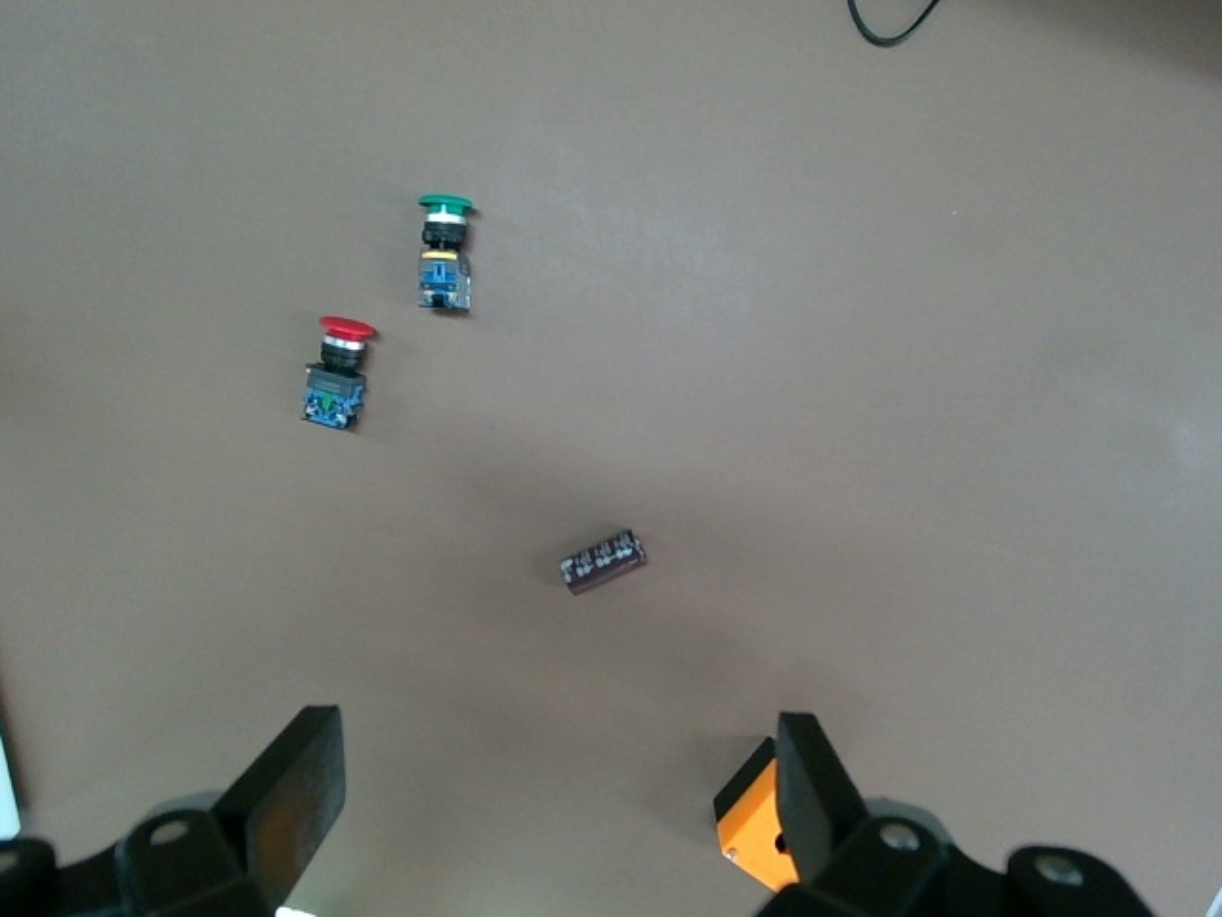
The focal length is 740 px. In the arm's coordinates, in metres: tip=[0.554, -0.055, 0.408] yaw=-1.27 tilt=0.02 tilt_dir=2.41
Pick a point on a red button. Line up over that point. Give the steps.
Red button: at (338, 369)
Spot straight below the gripper: (607, 470)
Error right in the image ≈ -0.195 m
Error up in the image ≈ 0.080 m
Image right, in the arm's axes = (cos(yaw), sin(yaw)) = (cos(-1.27), sin(-1.27)) = (0.296, -0.955)
Image up, in the arm's axes = (-sin(yaw), cos(yaw)) = (0.955, 0.296)
Move = error right * image right + error up * image up = -0.195 * (0.296, -0.955) + 0.080 * (0.955, 0.296) = (0.019, 0.210) m
New position = tip + move = (0.554, -0.055) + (0.019, 0.210) = (0.573, 0.155) m
Distance to move = sqrt(0.019^2 + 0.210^2) = 0.211 m
Lined up already (within 0.02 m)? 0.211 >= 0.02, so no
